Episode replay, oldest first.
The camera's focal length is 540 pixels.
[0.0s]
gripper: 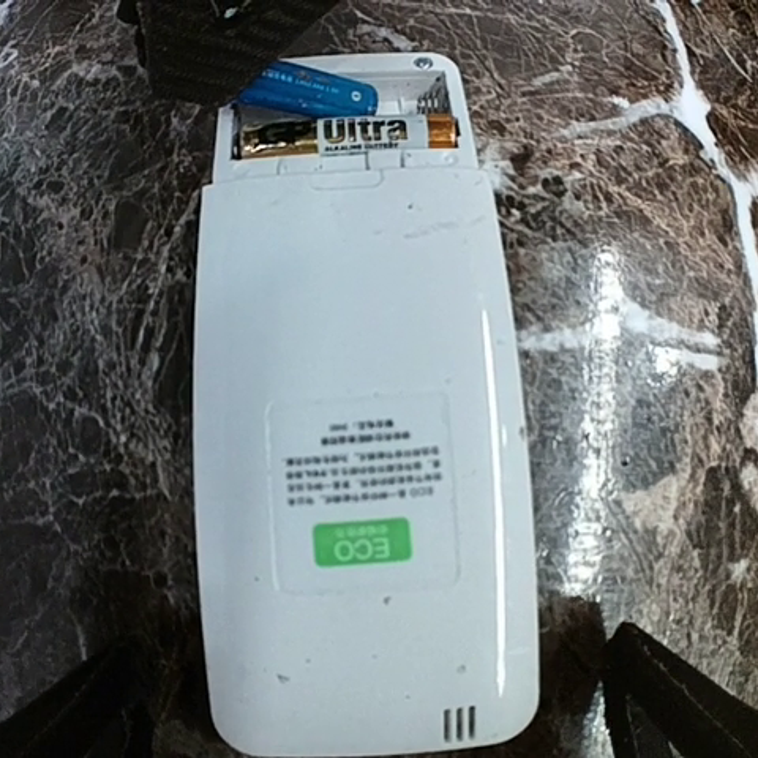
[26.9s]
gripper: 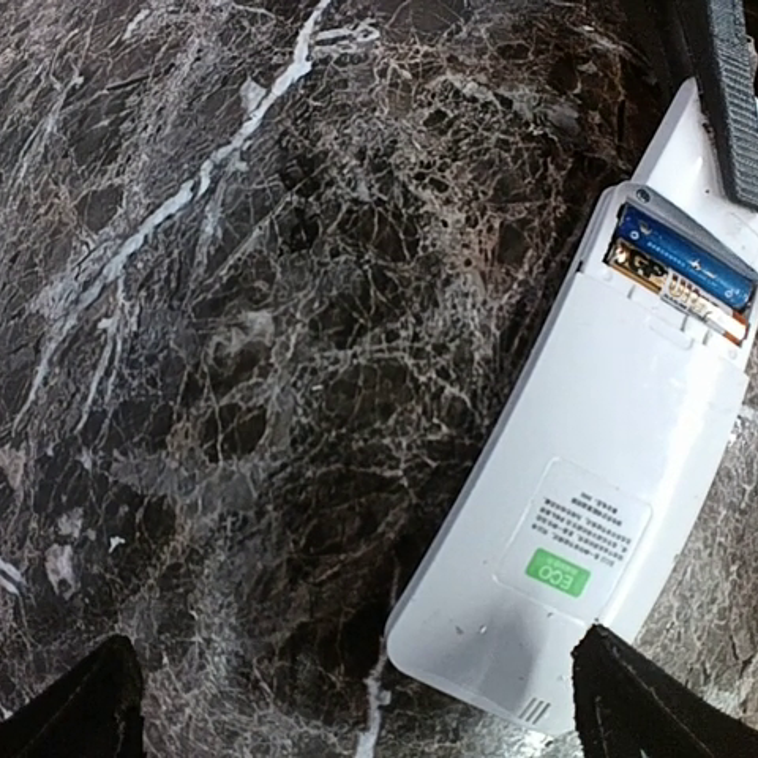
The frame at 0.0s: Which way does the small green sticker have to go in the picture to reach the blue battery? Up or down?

up

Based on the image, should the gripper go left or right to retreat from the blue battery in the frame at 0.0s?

right

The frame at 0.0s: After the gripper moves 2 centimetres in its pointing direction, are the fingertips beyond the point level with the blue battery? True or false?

false

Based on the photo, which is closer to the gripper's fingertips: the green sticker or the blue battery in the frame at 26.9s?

the green sticker

